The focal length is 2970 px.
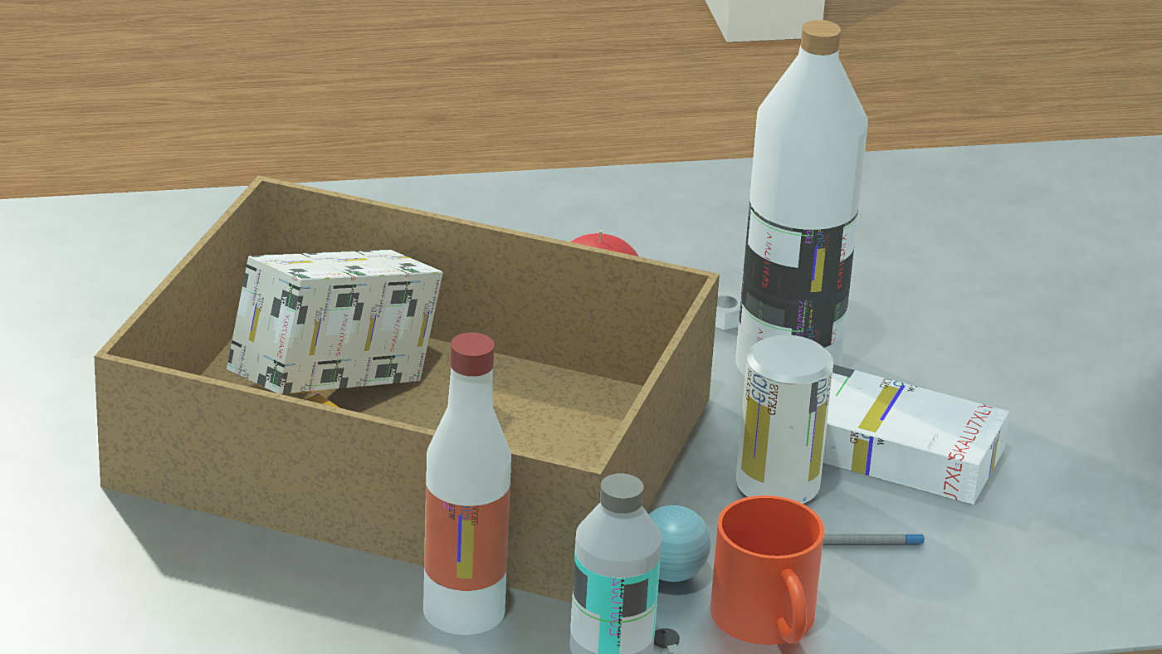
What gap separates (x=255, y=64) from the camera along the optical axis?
4859mm

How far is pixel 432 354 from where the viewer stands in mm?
2462

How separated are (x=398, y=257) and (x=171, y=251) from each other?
27.5cm

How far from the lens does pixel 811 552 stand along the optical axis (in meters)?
2.130

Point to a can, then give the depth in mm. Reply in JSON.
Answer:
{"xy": [784, 418], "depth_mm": 2257}

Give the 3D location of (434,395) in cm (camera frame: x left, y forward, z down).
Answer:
(11.9, 241.1, 5.6)

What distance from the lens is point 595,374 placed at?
8.027ft

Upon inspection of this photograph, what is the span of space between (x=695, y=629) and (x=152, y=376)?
446mm

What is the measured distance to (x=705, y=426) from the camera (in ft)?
7.863

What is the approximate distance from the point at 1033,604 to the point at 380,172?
97.89 inches

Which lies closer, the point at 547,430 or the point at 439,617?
the point at 439,617

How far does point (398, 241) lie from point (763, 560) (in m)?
0.489

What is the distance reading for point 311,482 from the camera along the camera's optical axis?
2215 millimetres

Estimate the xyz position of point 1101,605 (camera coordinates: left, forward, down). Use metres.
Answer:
(-0.389, 2.219, 0.208)

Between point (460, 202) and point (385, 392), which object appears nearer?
point (385, 392)

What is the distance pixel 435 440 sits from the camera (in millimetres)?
2092

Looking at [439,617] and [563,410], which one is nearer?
[439,617]

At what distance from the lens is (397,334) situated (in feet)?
7.804
